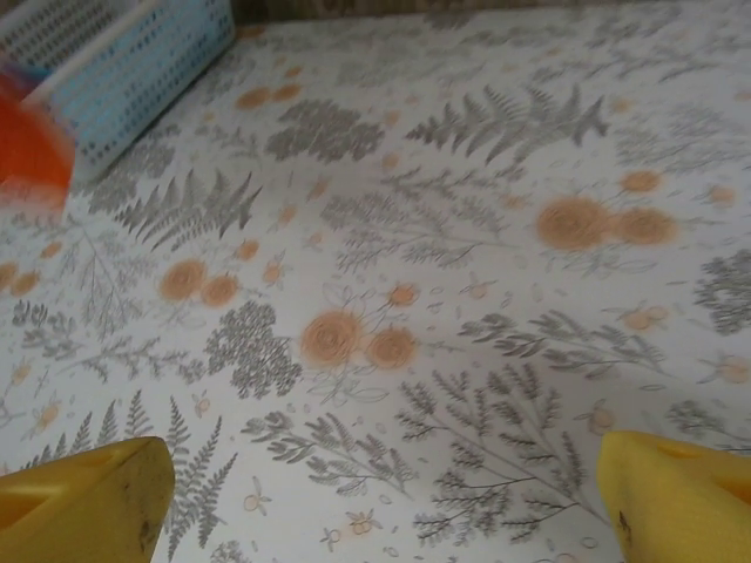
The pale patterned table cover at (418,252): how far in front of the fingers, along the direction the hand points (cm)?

22.5 cm in the pointing direction.

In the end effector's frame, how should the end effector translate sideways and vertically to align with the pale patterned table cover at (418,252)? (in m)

The gripper should go 0.028 m to the right and 0.044 m down.

